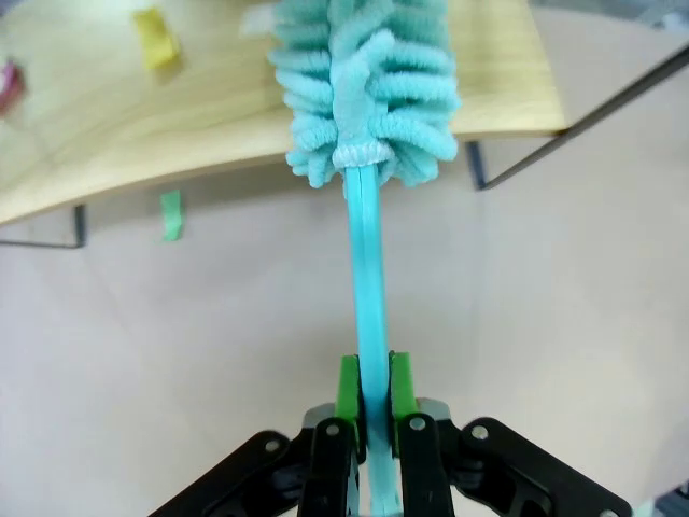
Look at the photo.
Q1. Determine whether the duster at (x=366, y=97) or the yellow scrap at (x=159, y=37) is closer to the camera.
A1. The duster

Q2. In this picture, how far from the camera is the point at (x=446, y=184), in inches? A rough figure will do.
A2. About 13 inches

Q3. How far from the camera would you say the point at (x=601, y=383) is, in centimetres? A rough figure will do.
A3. About 33 centimetres

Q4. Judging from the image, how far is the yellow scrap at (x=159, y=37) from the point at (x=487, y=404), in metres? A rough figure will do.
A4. About 0.38 metres

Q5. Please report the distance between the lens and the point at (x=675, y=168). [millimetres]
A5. About 328 millimetres

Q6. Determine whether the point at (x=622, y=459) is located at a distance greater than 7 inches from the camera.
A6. Yes

